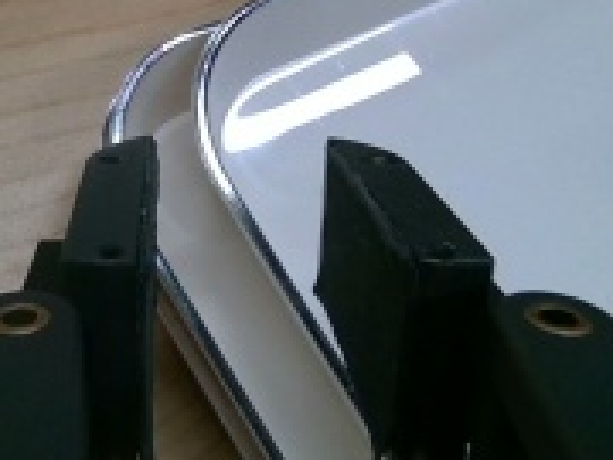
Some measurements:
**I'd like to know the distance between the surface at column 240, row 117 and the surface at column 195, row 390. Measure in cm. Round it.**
5

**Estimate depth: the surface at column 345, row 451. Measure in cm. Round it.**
12

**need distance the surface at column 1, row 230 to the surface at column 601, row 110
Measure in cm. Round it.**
14

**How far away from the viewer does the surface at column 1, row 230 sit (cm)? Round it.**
13

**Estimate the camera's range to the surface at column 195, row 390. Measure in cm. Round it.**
12

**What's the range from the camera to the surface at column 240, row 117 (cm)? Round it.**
15

